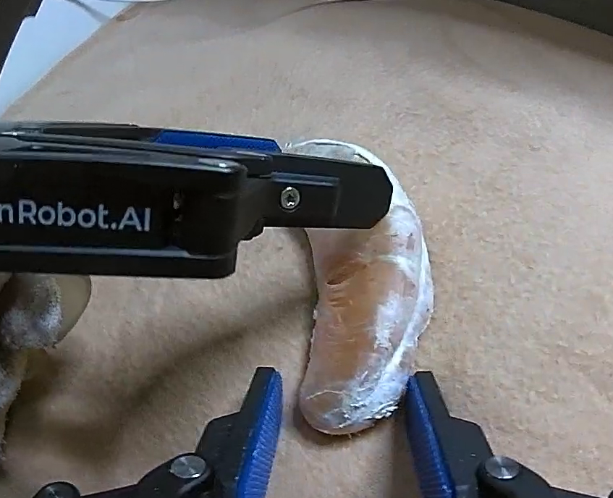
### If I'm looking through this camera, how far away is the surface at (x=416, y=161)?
6.8 inches

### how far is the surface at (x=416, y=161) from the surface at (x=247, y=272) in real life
3.1 inches

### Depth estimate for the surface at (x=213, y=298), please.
5.9 inches

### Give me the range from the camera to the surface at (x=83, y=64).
12.5 inches

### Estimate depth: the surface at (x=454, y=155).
6.7 inches

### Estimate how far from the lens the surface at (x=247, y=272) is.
6.1 inches

